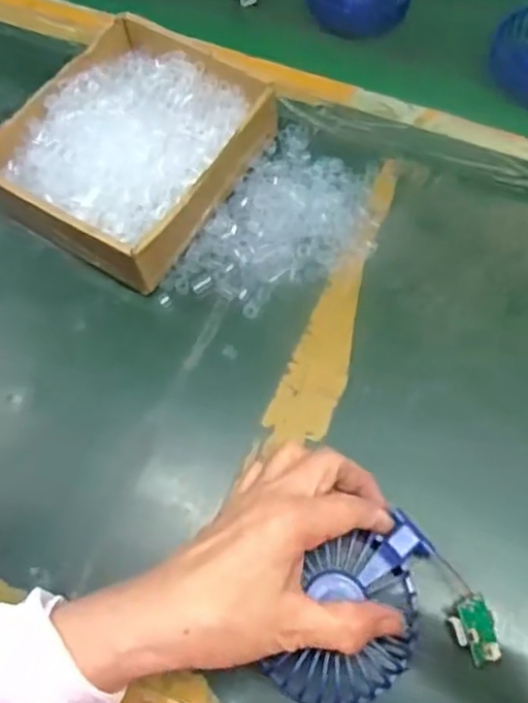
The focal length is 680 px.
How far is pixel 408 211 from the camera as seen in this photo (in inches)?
18.03

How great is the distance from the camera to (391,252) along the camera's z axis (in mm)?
450

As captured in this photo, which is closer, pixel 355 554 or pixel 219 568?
pixel 219 568

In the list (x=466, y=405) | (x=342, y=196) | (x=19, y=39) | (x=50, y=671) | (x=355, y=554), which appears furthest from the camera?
(x=19, y=39)

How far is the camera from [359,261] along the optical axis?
45.0 centimetres

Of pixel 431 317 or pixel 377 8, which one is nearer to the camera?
pixel 431 317

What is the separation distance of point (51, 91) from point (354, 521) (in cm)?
33.9

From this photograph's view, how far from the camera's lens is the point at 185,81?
0.467m

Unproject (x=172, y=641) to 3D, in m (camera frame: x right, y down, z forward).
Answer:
(-0.039, 0.125, 0.310)

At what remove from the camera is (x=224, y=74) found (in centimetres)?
46.7

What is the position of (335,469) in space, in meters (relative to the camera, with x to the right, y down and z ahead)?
(0.039, 0.062, 0.370)

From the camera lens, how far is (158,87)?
18.33 inches

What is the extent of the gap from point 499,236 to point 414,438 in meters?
0.150

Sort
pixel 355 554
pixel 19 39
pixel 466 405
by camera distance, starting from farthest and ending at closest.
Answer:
pixel 19 39
pixel 466 405
pixel 355 554

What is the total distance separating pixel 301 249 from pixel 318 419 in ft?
0.372

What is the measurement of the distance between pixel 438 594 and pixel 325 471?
9.2cm

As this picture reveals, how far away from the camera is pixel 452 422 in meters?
0.418

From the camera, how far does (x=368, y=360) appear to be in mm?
429

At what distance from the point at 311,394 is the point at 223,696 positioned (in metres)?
0.167

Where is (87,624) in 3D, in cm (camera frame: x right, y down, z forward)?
(-7.9, 12.1, 32.0)

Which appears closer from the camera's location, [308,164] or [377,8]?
[308,164]

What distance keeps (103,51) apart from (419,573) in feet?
1.318

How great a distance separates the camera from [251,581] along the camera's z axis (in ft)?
1.039
